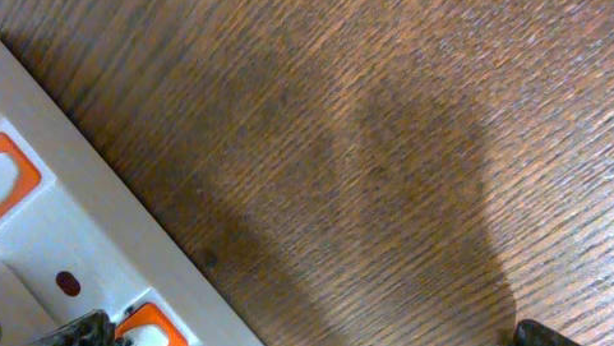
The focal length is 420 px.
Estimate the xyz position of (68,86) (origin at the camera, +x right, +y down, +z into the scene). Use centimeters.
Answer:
(-6.8, -2.5, 12.0)

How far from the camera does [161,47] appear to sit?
109 mm

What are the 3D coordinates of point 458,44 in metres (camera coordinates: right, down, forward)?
(0.033, -0.028, 0.089)

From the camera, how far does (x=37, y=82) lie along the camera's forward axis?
4.78 inches

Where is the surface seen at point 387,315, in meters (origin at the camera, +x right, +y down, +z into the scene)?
(0.021, 0.038, 0.108)

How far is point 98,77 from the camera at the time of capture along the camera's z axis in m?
0.116

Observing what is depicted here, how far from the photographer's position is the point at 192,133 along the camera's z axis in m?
0.112

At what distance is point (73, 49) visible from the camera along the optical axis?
0.116 meters

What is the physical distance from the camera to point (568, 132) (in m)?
0.086

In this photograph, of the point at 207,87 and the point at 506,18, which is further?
the point at 207,87

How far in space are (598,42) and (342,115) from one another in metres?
0.054

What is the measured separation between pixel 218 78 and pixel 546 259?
9.0cm

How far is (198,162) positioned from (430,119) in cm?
6.2

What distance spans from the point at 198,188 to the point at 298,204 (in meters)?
0.029

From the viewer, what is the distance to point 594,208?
0.088 meters

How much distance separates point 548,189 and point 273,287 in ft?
0.241

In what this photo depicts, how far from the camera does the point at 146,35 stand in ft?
0.359

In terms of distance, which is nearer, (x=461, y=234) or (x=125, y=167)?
(x=461, y=234)

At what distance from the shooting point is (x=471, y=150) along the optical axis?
0.093 metres

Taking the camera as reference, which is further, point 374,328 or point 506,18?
point 374,328

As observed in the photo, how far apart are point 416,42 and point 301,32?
2.7cm
